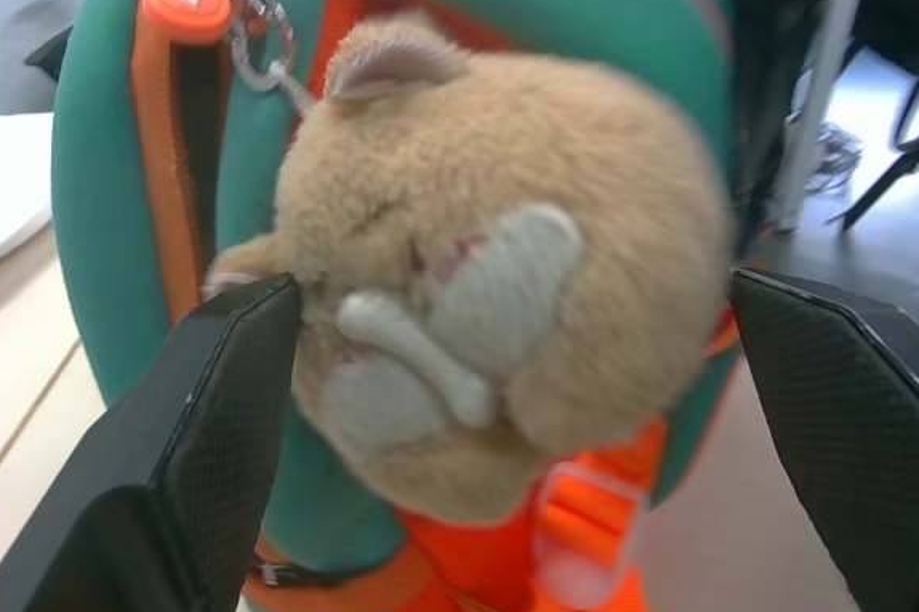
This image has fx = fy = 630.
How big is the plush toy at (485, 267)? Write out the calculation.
Actual size ≈ 7.8 cm
Edges: (363, 480), (601, 66)
Size in the image = √((601 - 363)² + (480 - 66)²) = 478 px
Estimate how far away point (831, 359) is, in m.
0.077
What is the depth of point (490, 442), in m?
0.097
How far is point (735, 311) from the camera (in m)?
0.099
